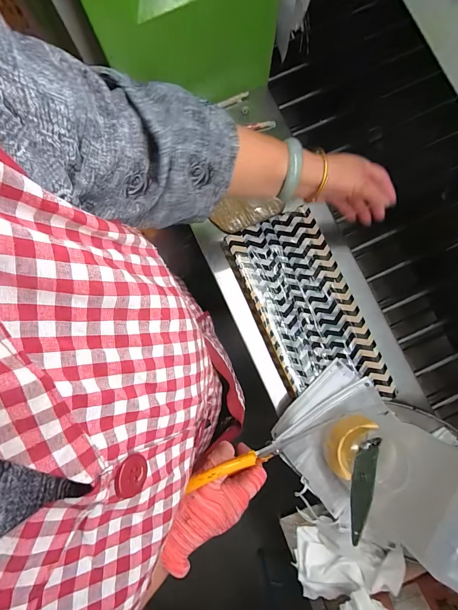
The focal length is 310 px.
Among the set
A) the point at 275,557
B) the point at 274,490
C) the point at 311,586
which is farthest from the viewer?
the point at 274,490

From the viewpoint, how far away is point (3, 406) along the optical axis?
13.7 cm

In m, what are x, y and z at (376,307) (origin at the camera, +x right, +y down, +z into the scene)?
(0.249, 0.005, 0.521)

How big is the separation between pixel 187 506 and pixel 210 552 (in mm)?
1229

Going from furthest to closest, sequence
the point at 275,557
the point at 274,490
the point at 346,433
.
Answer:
the point at 274,490 > the point at 275,557 > the point at 346,433

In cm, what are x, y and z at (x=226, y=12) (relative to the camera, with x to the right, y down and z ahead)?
(-0.3, -39.2, 41.4)

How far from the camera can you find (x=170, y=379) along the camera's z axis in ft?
0.691

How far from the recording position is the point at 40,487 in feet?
0.557

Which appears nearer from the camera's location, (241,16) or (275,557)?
(241,16)

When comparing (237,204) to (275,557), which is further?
(275,557)

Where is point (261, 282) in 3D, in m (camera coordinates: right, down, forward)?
(0.053, -0.036, 0.506)

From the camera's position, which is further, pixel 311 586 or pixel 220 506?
pixel 311 586

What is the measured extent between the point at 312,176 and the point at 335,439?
13.67 inches

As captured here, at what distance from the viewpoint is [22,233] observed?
137 mm

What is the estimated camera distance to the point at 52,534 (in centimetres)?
16.3

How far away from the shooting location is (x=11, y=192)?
0.137m

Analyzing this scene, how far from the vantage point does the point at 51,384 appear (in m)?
0.152

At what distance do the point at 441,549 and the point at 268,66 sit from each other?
71.1 centimetres

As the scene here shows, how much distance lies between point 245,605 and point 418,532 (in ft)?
3.392

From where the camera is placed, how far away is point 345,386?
481 mm

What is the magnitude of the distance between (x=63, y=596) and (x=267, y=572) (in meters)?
1.216

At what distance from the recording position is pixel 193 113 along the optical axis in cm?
29.8

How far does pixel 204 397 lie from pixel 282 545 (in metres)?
1.199
